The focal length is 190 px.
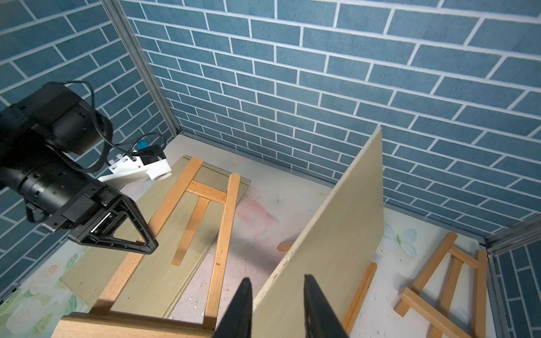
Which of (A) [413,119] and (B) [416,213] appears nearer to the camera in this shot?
(A) [413,119]

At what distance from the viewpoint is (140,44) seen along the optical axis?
64.0cm

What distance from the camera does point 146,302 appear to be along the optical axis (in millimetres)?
475

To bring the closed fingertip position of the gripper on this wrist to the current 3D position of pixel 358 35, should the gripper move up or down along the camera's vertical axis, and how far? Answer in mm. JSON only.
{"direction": "up", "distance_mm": 309}

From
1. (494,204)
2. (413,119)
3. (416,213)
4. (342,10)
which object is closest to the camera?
(342,10)

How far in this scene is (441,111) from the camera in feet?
1.29

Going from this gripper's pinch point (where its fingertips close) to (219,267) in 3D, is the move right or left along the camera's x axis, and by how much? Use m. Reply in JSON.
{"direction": "left", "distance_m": 0.080}

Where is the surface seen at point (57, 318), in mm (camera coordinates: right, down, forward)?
(-532, 328, 465)

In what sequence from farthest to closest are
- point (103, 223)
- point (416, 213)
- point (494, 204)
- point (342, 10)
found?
point (416, 213) → point (494, 204) → point (342, 10) → point (103, 223)

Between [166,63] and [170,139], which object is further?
[170,139]

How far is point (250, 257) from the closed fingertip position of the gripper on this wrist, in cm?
47.9

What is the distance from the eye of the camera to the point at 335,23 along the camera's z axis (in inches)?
14.92

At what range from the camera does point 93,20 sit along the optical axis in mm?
513

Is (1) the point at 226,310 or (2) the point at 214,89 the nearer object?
(1) the point at 226,310

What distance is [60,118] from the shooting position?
0.22 m

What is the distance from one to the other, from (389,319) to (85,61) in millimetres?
1009

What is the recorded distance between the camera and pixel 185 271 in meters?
0.51

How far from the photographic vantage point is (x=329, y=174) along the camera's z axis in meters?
0.68

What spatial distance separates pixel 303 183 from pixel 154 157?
0.50 metres

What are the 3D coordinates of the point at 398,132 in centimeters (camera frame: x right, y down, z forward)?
(30.5, -9.7, 46.4)

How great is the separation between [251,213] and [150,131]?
52.4cm

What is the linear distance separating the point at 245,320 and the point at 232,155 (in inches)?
29.15

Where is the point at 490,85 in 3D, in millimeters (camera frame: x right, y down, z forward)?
(383, -149, 333)

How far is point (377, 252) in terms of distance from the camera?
0.54 meters

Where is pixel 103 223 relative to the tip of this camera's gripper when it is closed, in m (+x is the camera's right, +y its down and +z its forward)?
(-0.214, 0.005, 0.143)

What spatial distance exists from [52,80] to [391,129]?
859 mm

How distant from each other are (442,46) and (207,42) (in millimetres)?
539
